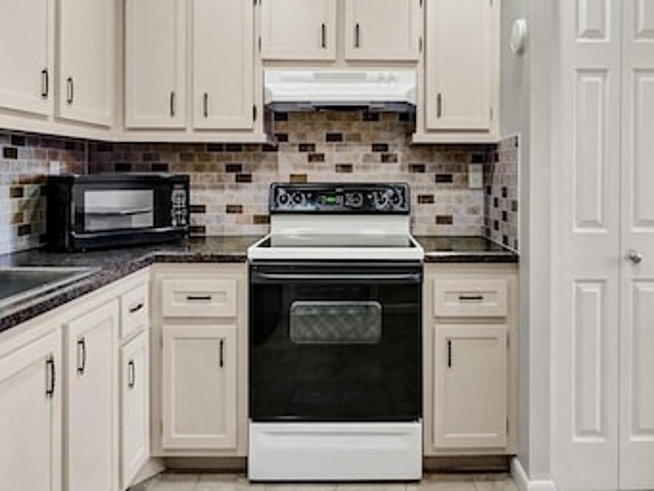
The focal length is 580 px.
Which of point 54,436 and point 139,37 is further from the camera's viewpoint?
point 139,37

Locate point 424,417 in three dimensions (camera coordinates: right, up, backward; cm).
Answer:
(41, -70, -246)

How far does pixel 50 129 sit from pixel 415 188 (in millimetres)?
1680

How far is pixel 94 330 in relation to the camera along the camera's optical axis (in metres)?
1.95

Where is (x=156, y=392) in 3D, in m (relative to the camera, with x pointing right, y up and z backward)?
(-0.69, -0.59, -2.51)

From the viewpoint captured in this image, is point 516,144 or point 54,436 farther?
point 516,144

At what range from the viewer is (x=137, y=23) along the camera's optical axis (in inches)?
103

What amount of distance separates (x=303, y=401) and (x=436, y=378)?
55 centimetres

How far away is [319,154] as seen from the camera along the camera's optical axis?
2.98 m

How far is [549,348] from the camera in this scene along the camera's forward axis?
2.22 metres

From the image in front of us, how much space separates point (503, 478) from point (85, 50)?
2.47m

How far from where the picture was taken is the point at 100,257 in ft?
7.57

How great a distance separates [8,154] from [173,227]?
74 centimetres

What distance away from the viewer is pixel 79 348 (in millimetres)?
1846

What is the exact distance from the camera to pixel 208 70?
2.65m

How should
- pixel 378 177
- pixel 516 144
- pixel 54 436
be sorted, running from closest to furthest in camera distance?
1. pixel 54 436
2. pixel 516 144
3. pixel 378 177

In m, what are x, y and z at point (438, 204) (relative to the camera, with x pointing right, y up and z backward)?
(0.59, 0.22, -2.97)

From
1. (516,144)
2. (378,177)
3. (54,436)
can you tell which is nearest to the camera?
(54,436)

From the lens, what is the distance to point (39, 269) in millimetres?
2082

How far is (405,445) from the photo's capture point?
8.02 ft

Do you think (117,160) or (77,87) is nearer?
(77,87)

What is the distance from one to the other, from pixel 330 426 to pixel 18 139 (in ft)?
5.78

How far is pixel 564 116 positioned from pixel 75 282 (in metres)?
1.80
